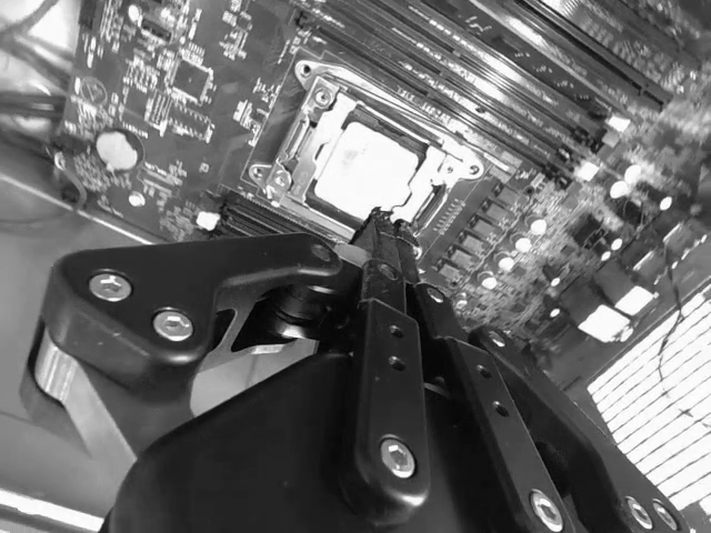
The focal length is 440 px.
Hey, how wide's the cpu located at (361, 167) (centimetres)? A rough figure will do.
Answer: 4 cm.
